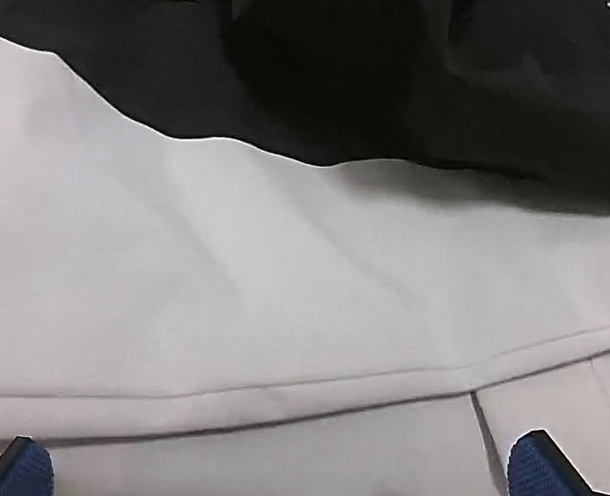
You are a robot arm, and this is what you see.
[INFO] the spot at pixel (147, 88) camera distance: 0.229 m
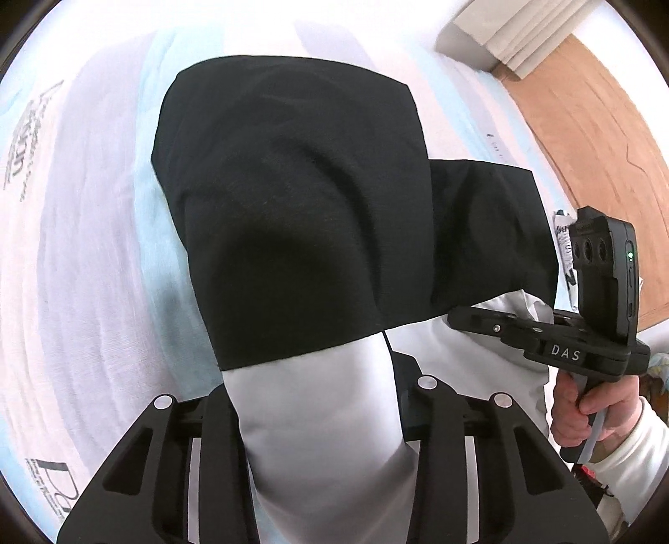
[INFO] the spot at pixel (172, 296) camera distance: 0.167 m
